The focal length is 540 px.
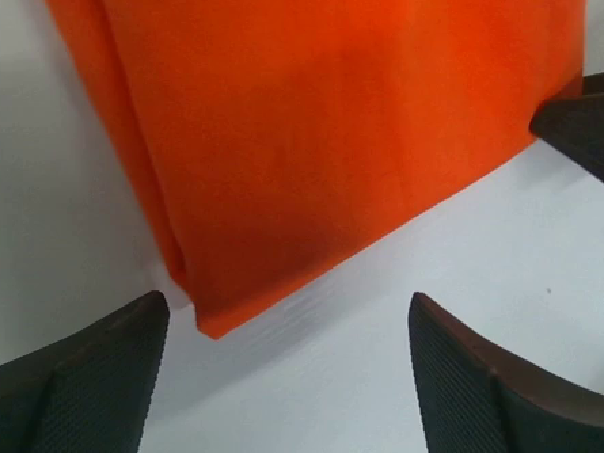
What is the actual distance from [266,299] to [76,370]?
0.076m

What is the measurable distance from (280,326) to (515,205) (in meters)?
0.132

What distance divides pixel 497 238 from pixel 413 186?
89mm

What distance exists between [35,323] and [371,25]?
122mm

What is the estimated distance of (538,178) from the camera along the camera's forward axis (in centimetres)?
25.4

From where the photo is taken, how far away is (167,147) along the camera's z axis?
0.439ft

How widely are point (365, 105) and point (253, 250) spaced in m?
0.054

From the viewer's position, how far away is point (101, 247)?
0.143m

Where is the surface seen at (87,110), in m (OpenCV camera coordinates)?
(-0.052, -0.028, 0.131)

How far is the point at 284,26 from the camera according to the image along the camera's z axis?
0.138m

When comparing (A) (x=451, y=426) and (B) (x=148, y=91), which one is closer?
(A) (x=451, y=426)

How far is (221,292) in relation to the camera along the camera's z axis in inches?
6.01

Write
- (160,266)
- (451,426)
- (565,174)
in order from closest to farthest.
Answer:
(451,426) → (160,266) → (565,174)

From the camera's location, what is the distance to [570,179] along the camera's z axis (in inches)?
10.67

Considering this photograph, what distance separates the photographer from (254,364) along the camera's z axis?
0.187 meters

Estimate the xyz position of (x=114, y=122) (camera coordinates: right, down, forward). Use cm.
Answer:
(-4.6, -2.5, 13.1)

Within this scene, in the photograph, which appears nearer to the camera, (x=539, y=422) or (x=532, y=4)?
(x=539, y=422)

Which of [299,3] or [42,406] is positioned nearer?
[42,406]

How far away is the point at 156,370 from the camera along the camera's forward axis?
5.51 inches

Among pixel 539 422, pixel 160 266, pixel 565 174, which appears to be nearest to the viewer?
pixel 539 422

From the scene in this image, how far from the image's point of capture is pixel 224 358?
179mm

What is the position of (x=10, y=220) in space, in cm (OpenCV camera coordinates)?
(-7.0, -0.1, 12.8)

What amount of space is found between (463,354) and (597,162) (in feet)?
0.449
